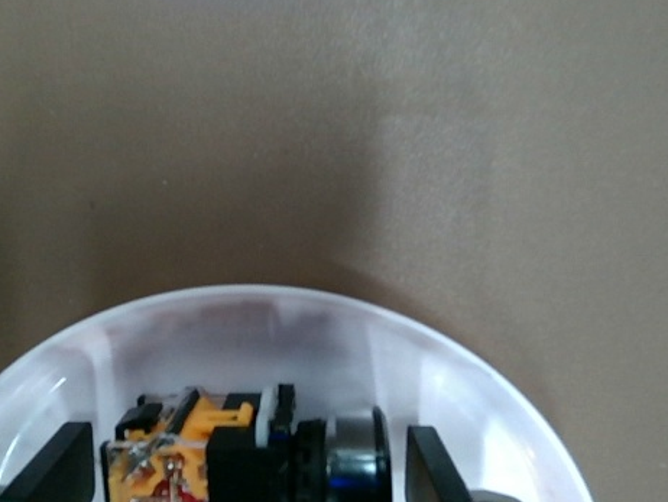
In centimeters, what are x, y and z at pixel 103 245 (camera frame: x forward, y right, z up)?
(14.6, -6.2, 0.2)

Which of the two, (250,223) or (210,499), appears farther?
(250,223)

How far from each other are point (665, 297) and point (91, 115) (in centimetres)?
16.1

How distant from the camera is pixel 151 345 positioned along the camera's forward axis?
0.14 meters

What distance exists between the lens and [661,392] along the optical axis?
164 millimetres

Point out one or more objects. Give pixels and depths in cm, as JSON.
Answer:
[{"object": "orange switch", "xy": [239, 479], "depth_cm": 12.5}]

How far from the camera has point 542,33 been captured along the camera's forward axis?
14.4 cm

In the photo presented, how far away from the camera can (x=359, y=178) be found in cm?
14.7

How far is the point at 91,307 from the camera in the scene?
0.488 ft

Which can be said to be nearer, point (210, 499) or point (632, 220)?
point (210, 499)

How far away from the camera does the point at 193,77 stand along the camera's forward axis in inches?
5.50

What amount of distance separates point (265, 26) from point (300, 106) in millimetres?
22

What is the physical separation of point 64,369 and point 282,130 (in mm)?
83

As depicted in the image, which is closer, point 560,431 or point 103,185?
point 103,185

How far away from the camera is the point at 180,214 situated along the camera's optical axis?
0.478 feet

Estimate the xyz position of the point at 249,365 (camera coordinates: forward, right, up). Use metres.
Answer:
(0.147, -0.022, -0.030)

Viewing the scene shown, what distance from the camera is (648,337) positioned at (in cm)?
16.0

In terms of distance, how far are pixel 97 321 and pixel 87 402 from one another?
0.03 metres
